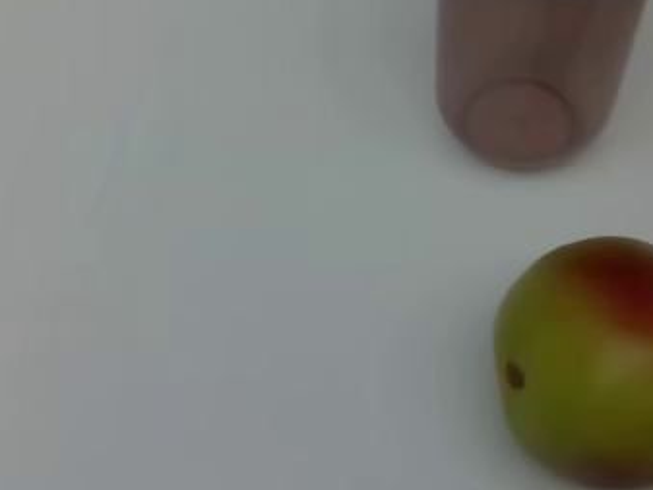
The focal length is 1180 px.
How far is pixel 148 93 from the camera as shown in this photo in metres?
0.390

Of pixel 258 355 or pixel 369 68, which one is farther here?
pixel 369 68

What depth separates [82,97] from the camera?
15.34 inches

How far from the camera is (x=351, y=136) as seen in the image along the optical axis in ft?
1.247

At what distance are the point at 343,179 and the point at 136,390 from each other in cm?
9.3

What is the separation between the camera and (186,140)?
38.0cm

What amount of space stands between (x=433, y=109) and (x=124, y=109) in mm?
102

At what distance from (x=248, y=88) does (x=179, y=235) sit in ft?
0.200

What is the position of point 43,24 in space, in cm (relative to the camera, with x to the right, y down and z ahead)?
(-9.8, -7.7, 40.6)

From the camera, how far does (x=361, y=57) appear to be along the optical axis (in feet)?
1.304

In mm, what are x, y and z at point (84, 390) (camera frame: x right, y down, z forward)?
(-69, 41, 336)

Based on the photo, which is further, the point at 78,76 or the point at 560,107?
the point at 78,76

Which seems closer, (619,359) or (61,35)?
(619,359)

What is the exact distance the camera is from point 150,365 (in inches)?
13.37

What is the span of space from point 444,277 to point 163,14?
0.140m

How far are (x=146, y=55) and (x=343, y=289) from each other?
11.3 centimetres

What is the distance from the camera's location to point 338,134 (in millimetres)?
381

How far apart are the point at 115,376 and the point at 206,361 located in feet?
0.086

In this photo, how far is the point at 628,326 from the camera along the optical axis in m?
0.280

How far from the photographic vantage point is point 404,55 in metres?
0.398

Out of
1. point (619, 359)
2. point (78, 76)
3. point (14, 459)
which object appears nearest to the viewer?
point (619, 359)

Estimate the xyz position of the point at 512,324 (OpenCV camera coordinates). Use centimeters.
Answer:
(4.7, 2.0, 29.9)

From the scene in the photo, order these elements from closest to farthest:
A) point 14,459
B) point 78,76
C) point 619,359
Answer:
1. point 619,359
2. point 14,459
3. point 78,76
